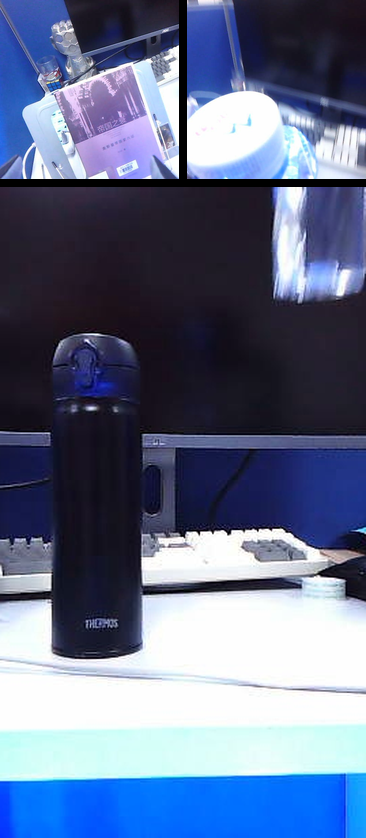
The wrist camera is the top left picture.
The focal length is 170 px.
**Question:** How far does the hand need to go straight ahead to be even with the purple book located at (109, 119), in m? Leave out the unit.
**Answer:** 0.182

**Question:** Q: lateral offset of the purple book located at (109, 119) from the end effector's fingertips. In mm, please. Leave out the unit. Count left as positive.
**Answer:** -22

